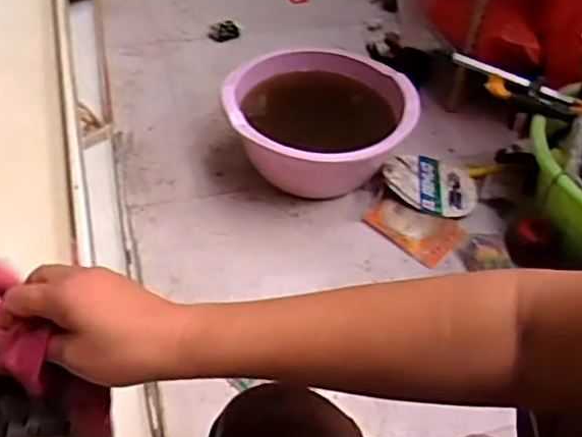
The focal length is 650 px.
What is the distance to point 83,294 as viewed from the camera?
414 mm

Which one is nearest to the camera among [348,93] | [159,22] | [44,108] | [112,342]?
[112,342]

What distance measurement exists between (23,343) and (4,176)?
0.258 metres

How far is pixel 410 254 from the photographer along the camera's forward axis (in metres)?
1.252

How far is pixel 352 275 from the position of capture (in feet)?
4.030

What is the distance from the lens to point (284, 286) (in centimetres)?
120.9

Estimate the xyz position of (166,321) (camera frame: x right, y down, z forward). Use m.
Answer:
(-0.080, 0.066, 0.417)

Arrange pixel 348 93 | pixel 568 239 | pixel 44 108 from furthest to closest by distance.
pixel 348 93 → pixel 568 239 → pixel 44 108

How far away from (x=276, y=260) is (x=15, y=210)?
0.657 metres

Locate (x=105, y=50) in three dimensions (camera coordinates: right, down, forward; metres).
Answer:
(-0.458, -0.413, 1.558)

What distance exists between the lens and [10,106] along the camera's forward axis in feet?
2.281

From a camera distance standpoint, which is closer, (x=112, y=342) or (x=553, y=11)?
(x=112, y=342)

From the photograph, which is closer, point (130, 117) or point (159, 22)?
point (130, 117)

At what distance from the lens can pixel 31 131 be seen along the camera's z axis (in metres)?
0.687

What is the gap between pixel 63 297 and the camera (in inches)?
16.12

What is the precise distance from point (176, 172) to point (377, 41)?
733mm

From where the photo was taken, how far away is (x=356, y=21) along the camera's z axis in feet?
6.093

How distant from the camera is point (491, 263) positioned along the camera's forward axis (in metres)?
1.211

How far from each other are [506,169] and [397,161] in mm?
232

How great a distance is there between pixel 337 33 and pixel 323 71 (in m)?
0.471

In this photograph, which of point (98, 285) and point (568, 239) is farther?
point (568, 239)

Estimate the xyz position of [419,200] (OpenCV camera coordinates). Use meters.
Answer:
(0.259, -0.038, 1.306)

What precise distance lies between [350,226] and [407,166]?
191 mm
